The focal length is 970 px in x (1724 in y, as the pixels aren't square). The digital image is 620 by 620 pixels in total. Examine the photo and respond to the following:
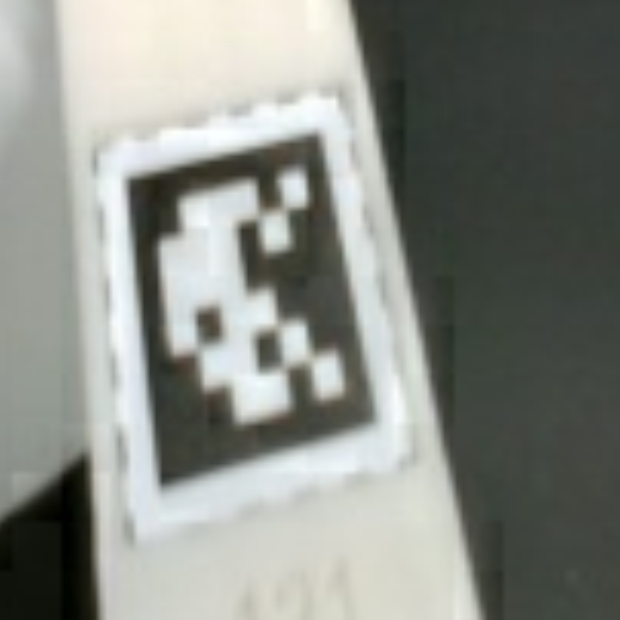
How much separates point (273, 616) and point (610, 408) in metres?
0.065

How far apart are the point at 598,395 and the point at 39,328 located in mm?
74

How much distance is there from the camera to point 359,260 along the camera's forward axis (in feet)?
0.308

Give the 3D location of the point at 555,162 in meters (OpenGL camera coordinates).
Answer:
(0.036, 0.012, -0.143)

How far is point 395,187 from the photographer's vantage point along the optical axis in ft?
0.456

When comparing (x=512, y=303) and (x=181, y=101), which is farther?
(x=512, y=303)

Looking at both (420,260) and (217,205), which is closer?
(217,205)

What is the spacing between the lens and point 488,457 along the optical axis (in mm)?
126

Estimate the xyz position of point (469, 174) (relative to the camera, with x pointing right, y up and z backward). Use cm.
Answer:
(2.3, 1.1, -14.1)

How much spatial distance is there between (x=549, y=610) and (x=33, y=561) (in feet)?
0.205

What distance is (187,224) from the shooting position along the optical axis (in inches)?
3.67

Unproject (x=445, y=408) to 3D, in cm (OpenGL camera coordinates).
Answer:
(1.8, -0.7, -12.8)

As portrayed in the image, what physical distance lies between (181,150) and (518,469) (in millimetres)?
53

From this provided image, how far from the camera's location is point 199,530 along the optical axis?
0.272ft

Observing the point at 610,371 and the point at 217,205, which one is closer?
the point at 217,205

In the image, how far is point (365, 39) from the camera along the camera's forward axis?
0.485ft

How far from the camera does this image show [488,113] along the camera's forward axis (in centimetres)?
14.5

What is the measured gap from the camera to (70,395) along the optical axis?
12.3cm

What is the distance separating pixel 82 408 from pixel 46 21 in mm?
39

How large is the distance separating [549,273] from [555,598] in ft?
0.092

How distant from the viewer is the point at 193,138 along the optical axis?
97mm
